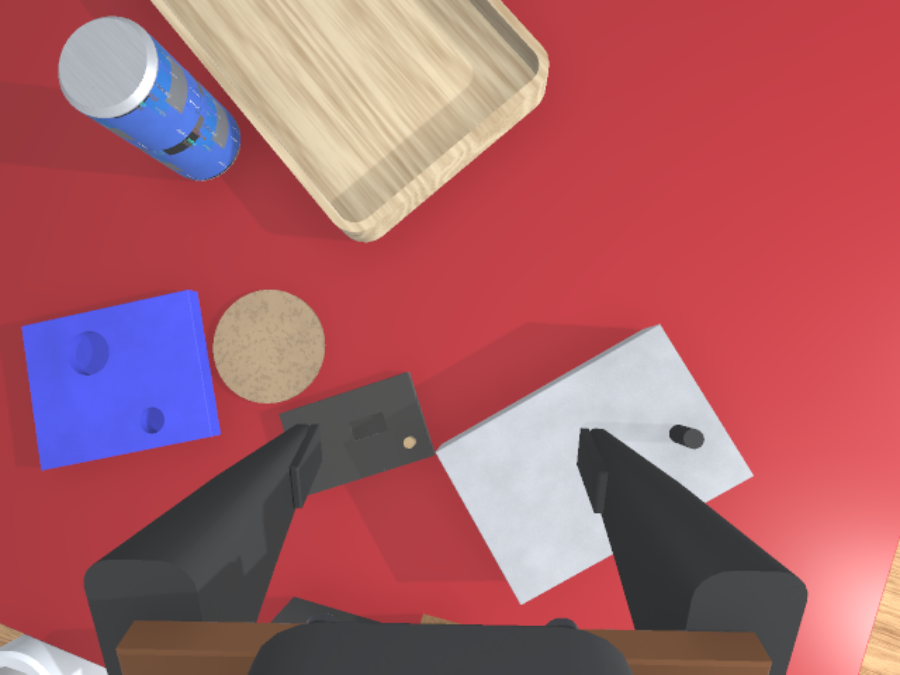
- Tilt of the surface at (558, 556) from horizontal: 0 degrees
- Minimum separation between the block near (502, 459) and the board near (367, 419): 0.007 metres
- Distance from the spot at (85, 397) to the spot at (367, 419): 0.229 metres
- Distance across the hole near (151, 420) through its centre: 0.021 metres
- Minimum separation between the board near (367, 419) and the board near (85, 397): 0.054 metres
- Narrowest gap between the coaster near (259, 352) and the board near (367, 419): 0.009 metres
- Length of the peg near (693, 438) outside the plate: 0.029 metres
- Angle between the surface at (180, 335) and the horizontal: 0 degrees
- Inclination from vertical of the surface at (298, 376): 90 degrees
